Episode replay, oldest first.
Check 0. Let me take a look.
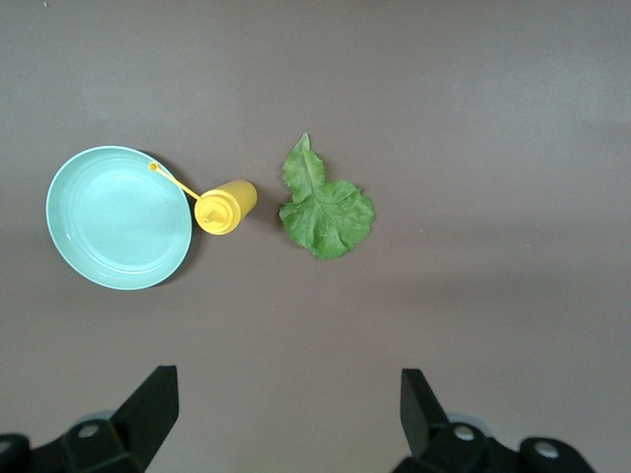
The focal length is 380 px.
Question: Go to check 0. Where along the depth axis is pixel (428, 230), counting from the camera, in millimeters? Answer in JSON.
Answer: {"result_mm": 537}

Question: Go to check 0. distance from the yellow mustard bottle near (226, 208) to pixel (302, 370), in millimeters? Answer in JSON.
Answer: {"result_mm": 318}

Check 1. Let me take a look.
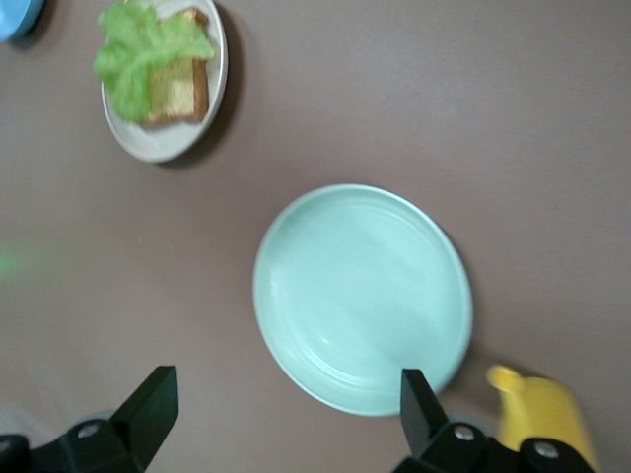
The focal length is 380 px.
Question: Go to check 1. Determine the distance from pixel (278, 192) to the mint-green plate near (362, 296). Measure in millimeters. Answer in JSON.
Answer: {"result_mm": 133}

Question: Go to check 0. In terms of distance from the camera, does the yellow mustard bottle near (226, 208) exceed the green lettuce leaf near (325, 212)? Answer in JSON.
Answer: {"result": false}

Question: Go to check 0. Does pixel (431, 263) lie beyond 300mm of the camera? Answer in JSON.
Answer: {"result": true}

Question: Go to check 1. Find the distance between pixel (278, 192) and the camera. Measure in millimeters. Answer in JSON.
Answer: {"result_mm": 384}

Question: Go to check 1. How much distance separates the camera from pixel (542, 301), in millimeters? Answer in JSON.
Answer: {"result_mm": 279}

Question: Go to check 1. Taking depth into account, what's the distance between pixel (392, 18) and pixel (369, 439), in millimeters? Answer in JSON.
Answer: {"result_mm": 375}

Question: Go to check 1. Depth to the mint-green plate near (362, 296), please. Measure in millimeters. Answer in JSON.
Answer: {"result_mm": 342}

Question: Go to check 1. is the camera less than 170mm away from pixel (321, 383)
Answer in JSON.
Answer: {"result": false}

